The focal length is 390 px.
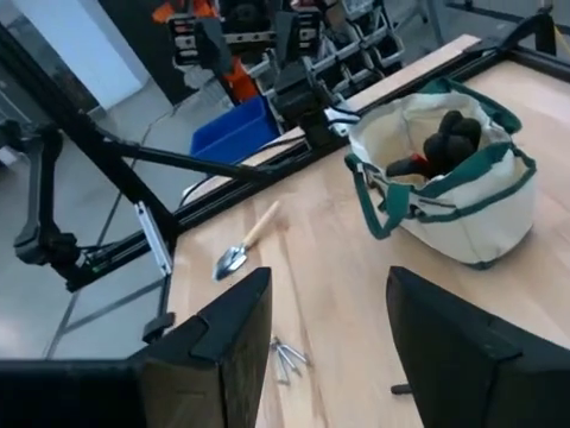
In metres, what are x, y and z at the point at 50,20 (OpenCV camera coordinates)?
(-3.016, -2.482, 4.924)

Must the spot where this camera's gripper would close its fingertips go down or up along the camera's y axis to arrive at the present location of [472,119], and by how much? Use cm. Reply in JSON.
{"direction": "up", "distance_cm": 11.3}

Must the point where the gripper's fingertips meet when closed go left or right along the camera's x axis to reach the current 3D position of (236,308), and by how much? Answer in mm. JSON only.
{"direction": "left", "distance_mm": 22}

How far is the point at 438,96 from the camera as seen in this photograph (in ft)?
1.43

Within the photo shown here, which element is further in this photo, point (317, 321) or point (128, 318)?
point (128, 318)

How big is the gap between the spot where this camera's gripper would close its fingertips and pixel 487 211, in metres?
0.30

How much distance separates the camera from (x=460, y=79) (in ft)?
2.30

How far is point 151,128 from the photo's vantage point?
4596mm

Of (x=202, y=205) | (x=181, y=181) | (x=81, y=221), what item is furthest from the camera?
(x=81, y=221)

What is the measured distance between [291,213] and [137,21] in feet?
14.66

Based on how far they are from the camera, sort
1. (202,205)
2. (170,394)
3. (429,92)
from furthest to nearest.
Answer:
1. (202,205)
2. (429,92)
3. (170,394)

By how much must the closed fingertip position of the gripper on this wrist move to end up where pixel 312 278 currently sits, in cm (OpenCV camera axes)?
(2.7, 7.1, 42.5)

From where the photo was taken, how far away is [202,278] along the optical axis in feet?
2.16

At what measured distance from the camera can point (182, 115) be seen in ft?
14.61

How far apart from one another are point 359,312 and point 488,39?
60.3 cm

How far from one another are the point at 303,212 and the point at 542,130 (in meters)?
0.37

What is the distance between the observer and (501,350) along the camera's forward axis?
0.06m

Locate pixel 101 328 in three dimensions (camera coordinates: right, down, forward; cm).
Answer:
(-105.3, 65.8, 219.4)

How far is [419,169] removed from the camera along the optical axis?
1.291 ft

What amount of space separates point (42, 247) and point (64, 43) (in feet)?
18.02

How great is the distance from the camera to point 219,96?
2.93 m

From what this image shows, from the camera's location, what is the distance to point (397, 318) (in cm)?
9.6

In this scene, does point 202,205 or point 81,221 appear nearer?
point 202,205

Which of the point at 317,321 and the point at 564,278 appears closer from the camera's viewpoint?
the point at 564,278

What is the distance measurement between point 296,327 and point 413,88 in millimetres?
532

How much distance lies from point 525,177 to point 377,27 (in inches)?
82.29

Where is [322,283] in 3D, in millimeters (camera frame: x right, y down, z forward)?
(51, 94, 518)
